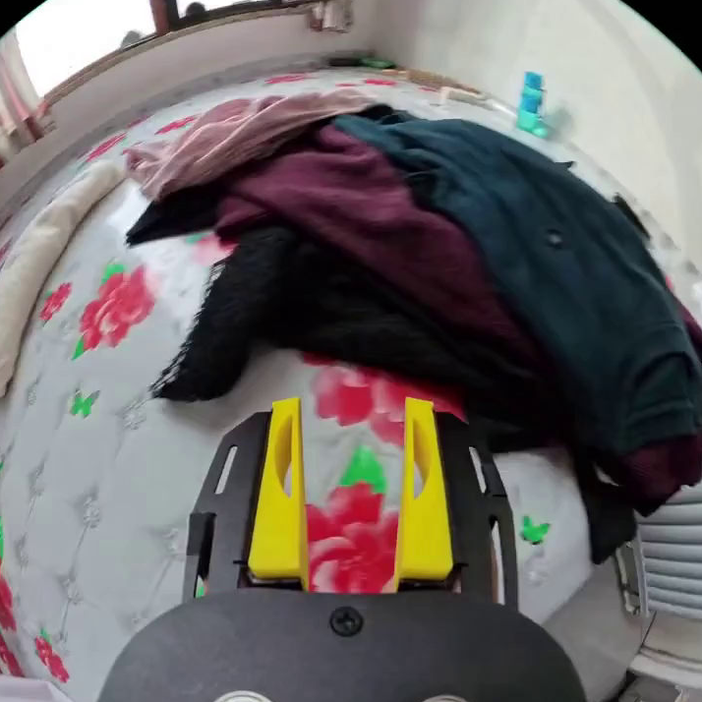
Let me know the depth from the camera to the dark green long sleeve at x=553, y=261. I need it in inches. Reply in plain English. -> In camera coordinates, the dark green long sleeve at x=553, y=261 has a depth of 10.1 in.
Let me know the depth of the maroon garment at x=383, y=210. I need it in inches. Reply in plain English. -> In camera coordinates, the maroon garment at x=383, y=210 has a depth of 11.9 in.
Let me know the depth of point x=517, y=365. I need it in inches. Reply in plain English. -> In camera coordinates, point x=517, y=365 has a depth of 10.2 in.
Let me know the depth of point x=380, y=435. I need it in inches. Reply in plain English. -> In camera coordinates, point x=380, y=435 has a depth of 10.7 in.
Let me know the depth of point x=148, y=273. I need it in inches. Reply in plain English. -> In camera coordinates, point x=148, y=273 has a depth of 14.3 in.
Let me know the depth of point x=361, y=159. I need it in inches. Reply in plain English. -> In camera coordinates, point x=361, y=159 has a depth of 13.5 in.
